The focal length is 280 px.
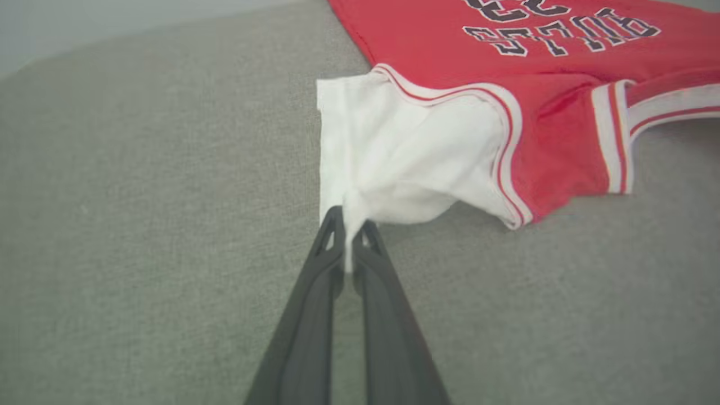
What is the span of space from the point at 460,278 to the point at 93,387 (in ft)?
0.609

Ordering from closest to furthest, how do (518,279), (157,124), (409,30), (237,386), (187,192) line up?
(237,386)
(518,279)
(187,192)
(157,124)
(409,30)

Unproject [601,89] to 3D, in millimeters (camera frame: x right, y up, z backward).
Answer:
(158, 68, -174)

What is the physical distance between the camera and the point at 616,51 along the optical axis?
0.217 metres

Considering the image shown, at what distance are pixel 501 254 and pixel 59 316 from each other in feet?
0.780

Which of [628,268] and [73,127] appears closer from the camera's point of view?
[628,268]

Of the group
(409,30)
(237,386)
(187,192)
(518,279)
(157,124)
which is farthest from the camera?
(409,30)

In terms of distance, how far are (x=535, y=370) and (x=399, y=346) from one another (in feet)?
0.374

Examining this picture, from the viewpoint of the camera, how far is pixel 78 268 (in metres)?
0.146

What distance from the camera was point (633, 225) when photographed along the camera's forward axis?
0.158 meters

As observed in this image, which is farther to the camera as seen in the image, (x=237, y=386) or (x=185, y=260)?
(x=185, y=260)

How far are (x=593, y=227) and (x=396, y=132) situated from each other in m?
0.128

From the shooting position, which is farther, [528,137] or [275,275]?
[528,137]

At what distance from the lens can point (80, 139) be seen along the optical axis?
0.659 feet

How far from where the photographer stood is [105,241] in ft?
0.505

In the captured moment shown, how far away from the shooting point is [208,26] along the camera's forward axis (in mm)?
289

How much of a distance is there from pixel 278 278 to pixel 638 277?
0.197 meters

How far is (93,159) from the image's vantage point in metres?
0.188

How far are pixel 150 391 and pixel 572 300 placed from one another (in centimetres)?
21.0

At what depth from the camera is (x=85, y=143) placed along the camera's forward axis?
198 millimetres

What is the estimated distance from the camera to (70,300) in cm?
13.8

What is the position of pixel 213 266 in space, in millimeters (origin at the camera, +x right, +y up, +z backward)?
(-79, -39, -146)

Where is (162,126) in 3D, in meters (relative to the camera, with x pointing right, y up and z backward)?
(-0.148, 0.050, -0.201)
